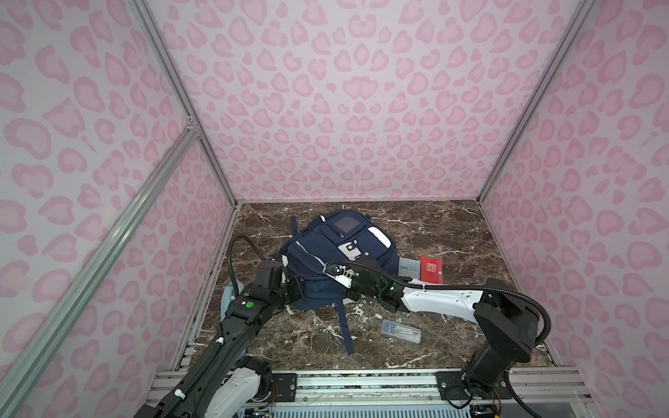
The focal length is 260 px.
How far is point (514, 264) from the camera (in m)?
1.058
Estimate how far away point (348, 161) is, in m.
1.106
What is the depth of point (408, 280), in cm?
63.7
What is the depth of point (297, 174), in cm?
115.8
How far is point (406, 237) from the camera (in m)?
1.098
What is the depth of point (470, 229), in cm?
112.0
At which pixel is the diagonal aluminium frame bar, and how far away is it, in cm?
(189, 130), 91.6 cm
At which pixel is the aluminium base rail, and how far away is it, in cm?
(312, 386), 76.1 cm
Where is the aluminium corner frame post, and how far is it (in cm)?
(176, 84), 83.3 cm
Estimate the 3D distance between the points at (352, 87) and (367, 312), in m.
0.771
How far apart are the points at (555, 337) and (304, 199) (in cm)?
109.2
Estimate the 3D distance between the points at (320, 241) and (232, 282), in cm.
44.0
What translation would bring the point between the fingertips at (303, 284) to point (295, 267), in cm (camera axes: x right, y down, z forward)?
-3.4, -4.4, 5.8
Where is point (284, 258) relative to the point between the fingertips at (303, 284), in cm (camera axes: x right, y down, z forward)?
-4.8, -8.6, -4.3
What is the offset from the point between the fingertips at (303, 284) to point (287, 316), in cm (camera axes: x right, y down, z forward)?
-6.5, 12.6, 6.5
